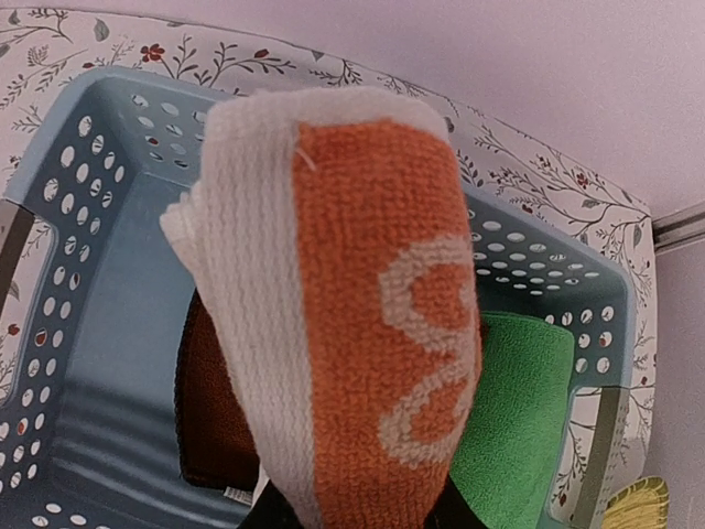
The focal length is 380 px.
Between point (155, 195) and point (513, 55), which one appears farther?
point (513, 55)

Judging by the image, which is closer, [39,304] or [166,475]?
[39,304]

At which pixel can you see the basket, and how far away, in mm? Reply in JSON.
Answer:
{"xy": [77, 220], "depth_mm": 137}

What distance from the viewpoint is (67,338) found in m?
0.15

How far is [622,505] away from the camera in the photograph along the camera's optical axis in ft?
0.69

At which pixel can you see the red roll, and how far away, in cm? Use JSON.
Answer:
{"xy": [209, 430], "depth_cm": 15.9}

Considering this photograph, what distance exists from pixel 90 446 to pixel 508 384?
21.7cm

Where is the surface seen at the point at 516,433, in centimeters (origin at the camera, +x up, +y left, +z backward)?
(-8.1, -7.6, -15.3)

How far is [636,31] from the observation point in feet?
0.53

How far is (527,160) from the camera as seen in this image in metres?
0.28

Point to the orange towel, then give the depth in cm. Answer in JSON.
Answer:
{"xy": [365, 331], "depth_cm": 5.5}

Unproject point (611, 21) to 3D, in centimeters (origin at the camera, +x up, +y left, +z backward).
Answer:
(15.0, -16.1, -16.2)

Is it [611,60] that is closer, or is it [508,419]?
[508,419]

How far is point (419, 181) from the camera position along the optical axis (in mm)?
57

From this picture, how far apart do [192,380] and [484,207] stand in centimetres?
15.5

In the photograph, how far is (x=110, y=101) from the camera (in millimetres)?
125

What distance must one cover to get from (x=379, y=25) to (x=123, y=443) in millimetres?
296

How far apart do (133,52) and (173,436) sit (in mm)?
249

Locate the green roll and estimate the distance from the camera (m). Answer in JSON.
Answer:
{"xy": [518, 408], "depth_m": 0.157}

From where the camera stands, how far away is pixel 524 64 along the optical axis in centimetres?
22.1

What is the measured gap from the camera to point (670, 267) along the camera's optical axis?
342 millimetres
